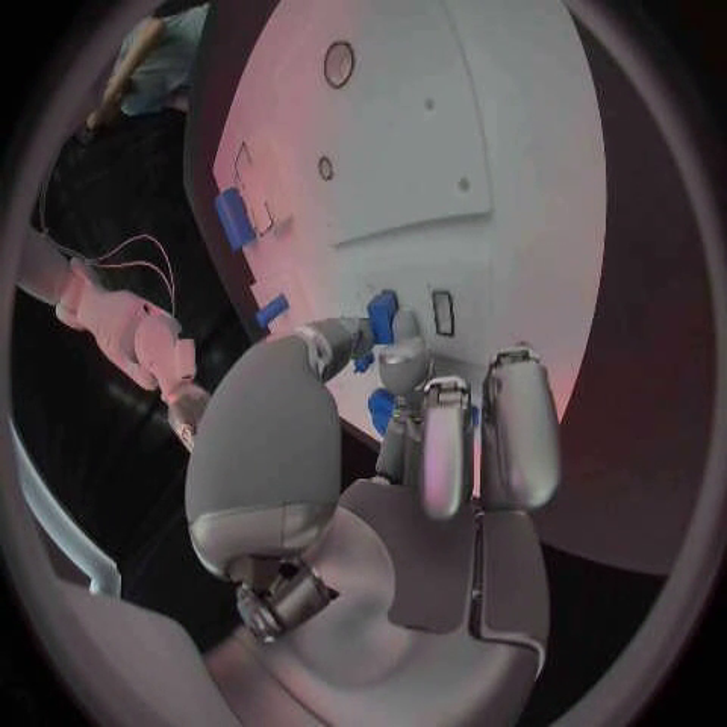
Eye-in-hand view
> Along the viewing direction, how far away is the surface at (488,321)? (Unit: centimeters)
10.0 centimeters or so.
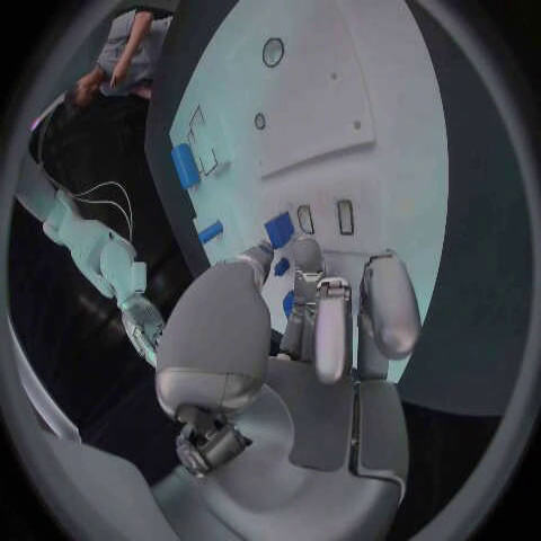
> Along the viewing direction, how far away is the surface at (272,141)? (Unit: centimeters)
12.1 centimeters or so.
